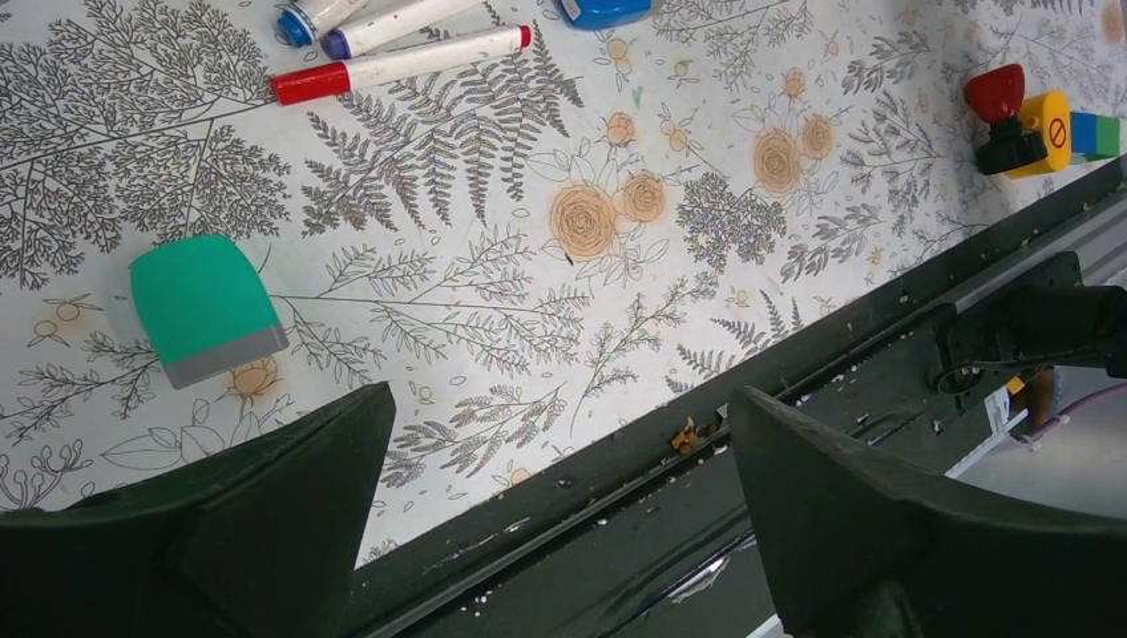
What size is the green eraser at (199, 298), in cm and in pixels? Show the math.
True span ≈ 5.1 cm
Opposite edges: (173, 242), (232, 367)
Span in pixels = √((232 - 173)² + (367 - 242)²) = 138 px
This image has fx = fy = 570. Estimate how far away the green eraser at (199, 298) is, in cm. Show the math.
Depth = focal length × true span / span in pixels = 570 × 5.1 / 138 = 21.1 cm
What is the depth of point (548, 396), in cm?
30.0
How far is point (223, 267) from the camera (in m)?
0.218
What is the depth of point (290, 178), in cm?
24.6
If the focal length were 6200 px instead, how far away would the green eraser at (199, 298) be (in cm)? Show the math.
Depth = focal length × true span / span in pixels = 6200 × 5.1 / 138 = 229.1 cm
